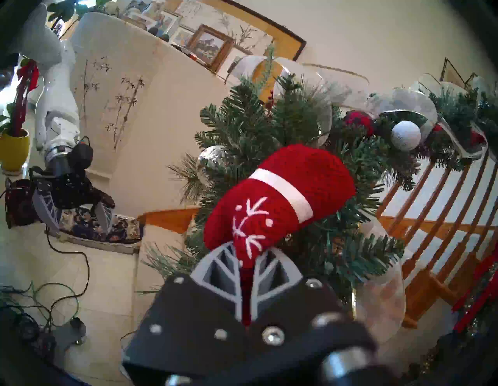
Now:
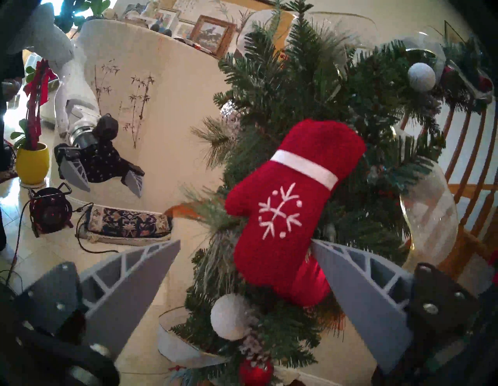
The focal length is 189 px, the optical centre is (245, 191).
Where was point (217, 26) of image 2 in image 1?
[216, 38]
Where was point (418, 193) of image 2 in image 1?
[370, 287]
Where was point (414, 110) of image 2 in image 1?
[391, 166]
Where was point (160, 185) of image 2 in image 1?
[136, 190]
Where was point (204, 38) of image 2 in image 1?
[202, 48]
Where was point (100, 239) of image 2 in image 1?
[69, 238]
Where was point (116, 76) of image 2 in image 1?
[106, 75]
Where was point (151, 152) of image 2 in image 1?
[131, 156]
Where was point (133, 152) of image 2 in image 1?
[113, 153]
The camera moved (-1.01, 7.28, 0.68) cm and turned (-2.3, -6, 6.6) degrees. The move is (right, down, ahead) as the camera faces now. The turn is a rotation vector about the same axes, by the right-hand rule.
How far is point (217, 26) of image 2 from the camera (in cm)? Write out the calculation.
Same point in image 1: (216, 38)
Lens distortion: too large to triangulate
Estimated depth ≈ 138.9 cm
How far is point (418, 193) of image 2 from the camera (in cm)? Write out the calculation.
Same point in image 1: (370, 287)
Lens distortion: too large to triangulate
Estimated depth ≈ 15.5 cm
